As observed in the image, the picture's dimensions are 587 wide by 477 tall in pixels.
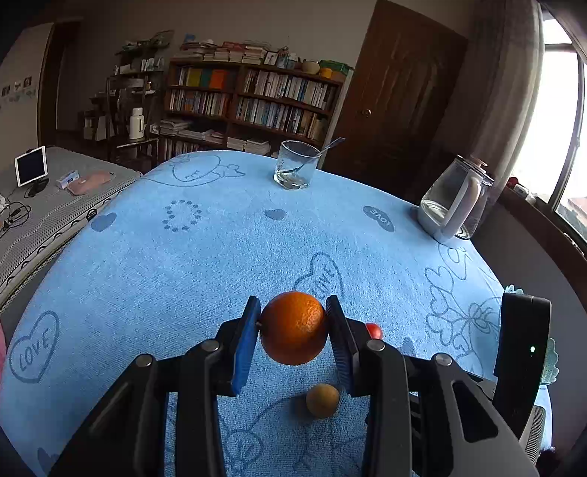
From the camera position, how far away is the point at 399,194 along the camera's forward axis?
1.906 meters

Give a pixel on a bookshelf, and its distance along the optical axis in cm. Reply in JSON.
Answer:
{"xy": [251, 105], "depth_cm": 170.1}

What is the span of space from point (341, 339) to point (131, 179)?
1311mm

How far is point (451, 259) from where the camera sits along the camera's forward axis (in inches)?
15.05

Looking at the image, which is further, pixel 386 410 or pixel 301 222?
pixel 301 222

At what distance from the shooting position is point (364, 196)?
0.490 metres

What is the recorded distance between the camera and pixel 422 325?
23.9 cm

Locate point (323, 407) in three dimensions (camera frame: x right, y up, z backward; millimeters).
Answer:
(21, -119, -129)

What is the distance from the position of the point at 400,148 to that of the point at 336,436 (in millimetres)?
2077

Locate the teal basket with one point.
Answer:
[553,361]

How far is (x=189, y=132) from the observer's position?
1899 millimetres

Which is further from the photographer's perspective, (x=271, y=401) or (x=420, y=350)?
(x=420, y=350)

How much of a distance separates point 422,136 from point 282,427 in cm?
212.1

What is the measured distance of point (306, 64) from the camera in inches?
54.96

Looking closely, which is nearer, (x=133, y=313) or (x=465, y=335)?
(x=133, y=313)

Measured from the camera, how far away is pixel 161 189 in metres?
0.294

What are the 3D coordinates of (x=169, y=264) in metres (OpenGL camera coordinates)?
(-0.125, -0.025, -0.207)

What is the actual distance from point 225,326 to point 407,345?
21.0 centimetres

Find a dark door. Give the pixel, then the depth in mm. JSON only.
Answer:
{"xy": [404, 94], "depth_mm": 1483}

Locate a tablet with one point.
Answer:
[31,166]

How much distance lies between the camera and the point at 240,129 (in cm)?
185.8
